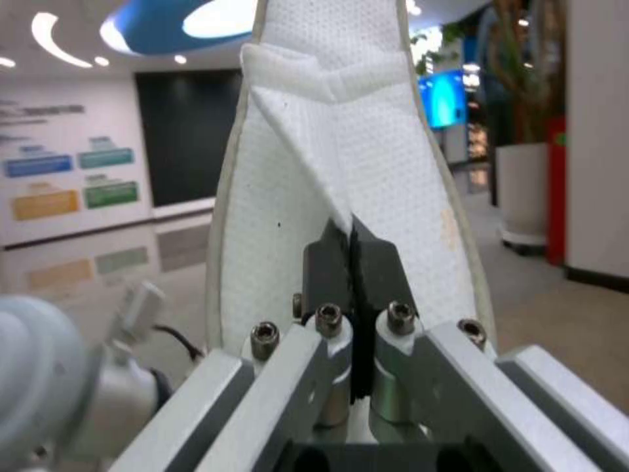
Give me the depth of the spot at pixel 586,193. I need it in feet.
4.5 feet
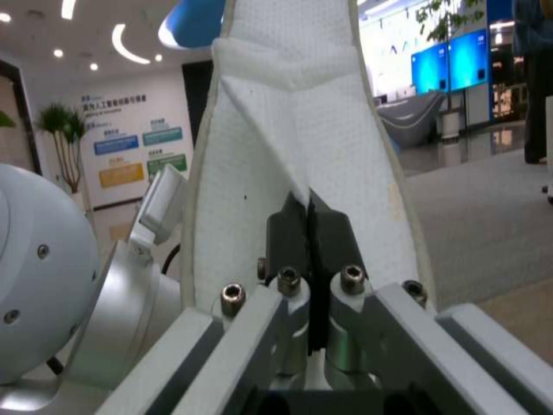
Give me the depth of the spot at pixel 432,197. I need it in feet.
7.3 feet
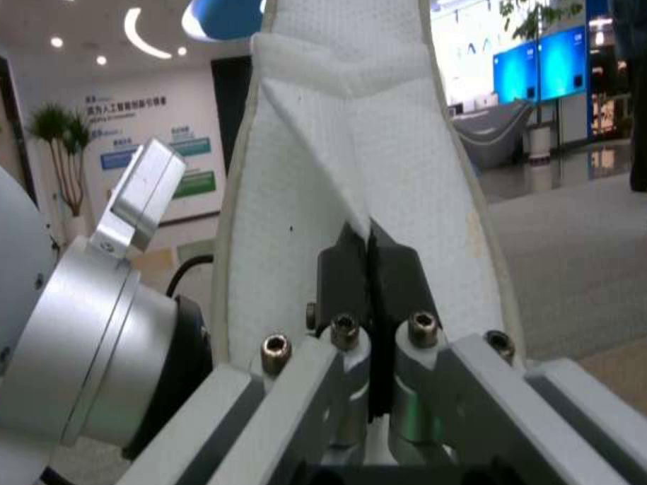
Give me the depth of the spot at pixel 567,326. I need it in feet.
3.6 feet
